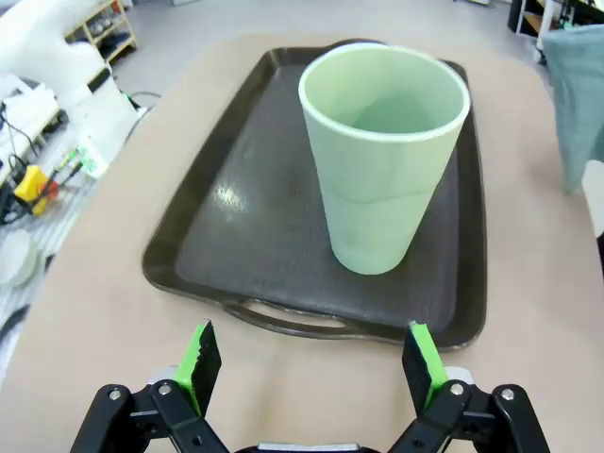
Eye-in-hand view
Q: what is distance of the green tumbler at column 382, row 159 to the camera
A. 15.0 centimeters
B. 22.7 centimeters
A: A.
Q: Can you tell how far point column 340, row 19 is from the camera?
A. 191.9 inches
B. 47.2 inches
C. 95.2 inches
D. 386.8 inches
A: C.
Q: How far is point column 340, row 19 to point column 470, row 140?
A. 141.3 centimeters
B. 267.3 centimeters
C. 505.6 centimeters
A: B.
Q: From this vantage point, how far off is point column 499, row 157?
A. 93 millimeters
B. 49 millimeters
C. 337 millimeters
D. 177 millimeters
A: C.
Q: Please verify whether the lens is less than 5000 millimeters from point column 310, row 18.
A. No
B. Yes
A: B.
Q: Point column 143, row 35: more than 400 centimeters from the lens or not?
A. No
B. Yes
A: A.
